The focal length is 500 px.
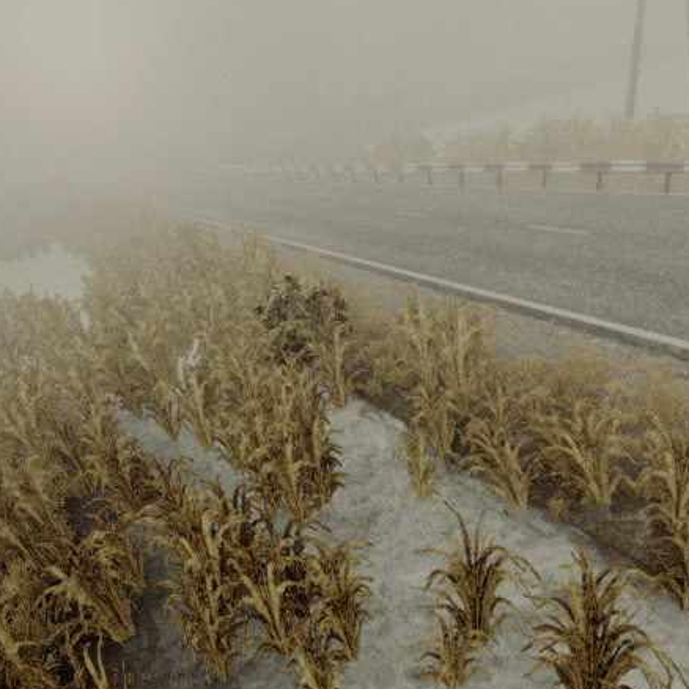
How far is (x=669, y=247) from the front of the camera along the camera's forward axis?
38.1ft

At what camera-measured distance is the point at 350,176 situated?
3078 cm

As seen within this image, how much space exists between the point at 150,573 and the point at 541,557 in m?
5.02

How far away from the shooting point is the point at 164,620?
5.70 m

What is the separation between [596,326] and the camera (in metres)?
9.50

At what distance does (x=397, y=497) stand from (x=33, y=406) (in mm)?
6958

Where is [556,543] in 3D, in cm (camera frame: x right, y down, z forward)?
(246, 237, 599)

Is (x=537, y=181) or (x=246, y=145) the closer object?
(x=537, y=181)

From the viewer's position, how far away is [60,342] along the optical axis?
12076mm

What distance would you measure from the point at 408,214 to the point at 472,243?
4732mm

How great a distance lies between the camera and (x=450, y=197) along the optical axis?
19901 mm

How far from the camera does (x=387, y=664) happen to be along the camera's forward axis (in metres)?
4.94

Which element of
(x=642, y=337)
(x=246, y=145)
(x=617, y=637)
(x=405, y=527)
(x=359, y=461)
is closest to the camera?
(x=617, y=637)

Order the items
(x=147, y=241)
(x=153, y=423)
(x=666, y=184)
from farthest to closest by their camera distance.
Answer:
(x=147, y=241) > (x=666, y=184) > (x=153, y=423)

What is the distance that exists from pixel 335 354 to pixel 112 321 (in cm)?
615

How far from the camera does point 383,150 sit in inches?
1095

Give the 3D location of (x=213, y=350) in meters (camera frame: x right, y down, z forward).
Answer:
(-2.45, 0.13, 9.10)

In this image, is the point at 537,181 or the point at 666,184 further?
the point at 537,181

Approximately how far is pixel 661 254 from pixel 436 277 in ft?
15.0

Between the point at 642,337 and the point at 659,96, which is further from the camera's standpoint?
the point at 659,96
